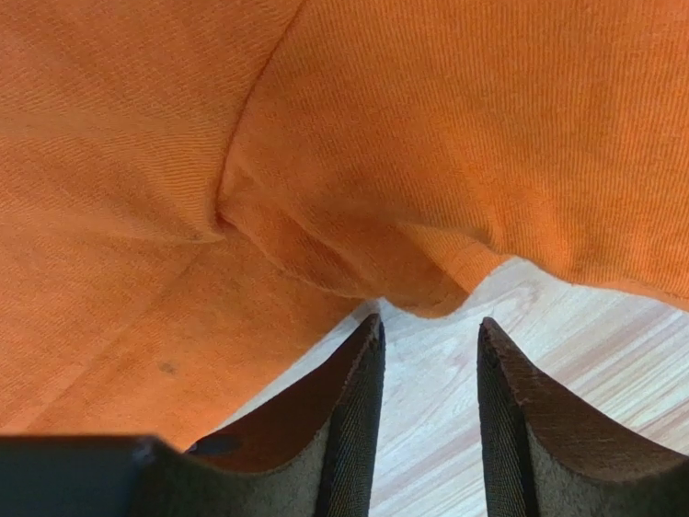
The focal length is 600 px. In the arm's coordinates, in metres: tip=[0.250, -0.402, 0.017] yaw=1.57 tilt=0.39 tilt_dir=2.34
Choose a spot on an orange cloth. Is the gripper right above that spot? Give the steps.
Orange cloth: pixel (213, 122)
Where the gripper would land: (423, 310)
Error right in the picture: about -0.040 m
Error up in the picture: about 0.060 m
Picture right, in the arm's axes = (cos(yaw), sin(yaw)) = (cos(1.57), sin(1.57)) = (0.001, 1.000)
Picture up, in the arm's axes = (-sin(yaw), cos(yaw)) = (-1.000, 0.001)
Move = error right * picture right + error up * picture up = -0.040 * (0.001, 1.000) + 0.060 * (-1.000, 0.001) = (-0.060, -0.040) m
New position = tip + move = (0.250, -0.402) + (-0.060, -0.040) = (0.190, -0.442) m
Distance to move = sqrt((-0.060)^2 + (-0.040)^2) = 0.072 m
Lined up (within 0.02 m)? 0.072 >= 0.02, so no
